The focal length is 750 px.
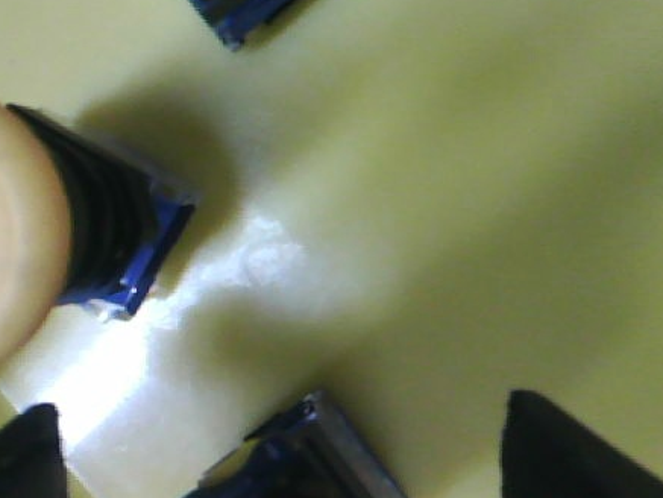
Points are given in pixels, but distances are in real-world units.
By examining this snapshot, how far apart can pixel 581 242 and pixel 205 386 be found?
3.43 inches

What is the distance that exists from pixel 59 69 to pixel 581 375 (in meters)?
0.132

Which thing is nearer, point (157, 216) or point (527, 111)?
point (157, 216)

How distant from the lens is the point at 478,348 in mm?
164

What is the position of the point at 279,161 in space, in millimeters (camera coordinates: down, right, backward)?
(-19, -11, -163)

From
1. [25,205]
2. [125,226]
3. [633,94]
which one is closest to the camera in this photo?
[25,205]

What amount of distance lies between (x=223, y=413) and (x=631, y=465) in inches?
3.77

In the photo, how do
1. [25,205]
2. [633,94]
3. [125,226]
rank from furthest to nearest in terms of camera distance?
[633,94], [125,226], [25,205]

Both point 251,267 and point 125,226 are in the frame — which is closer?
point 125,226

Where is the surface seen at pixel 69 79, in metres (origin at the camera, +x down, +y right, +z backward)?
(-0.038, -0.059, -0.164)

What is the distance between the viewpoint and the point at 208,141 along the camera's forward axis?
0.536 ft

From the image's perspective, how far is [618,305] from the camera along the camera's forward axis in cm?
16.2

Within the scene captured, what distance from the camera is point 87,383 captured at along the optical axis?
6.62 inches

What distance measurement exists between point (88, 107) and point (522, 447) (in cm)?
11.5

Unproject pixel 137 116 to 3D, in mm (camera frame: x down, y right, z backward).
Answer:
(-29, -43, -164)

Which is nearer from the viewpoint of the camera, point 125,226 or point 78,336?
point 125,226

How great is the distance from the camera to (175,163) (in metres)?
0.164

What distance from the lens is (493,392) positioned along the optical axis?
0.165m

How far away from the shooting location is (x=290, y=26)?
6.33 inches

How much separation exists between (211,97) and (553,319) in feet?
0.287

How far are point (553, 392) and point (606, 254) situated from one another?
0.103 ft

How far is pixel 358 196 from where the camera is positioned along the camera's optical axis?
16.3 centimetres

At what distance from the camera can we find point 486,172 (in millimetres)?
161
